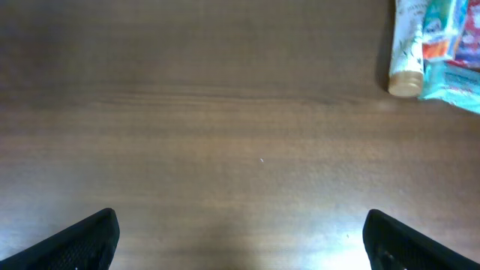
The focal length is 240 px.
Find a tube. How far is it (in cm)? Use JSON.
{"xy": [406, 83], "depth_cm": 39.3}
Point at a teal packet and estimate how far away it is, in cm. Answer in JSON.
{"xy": [452, 82], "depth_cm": 40.0}
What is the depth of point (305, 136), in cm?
42.9
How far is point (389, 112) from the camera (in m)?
0.43
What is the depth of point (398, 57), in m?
0.42
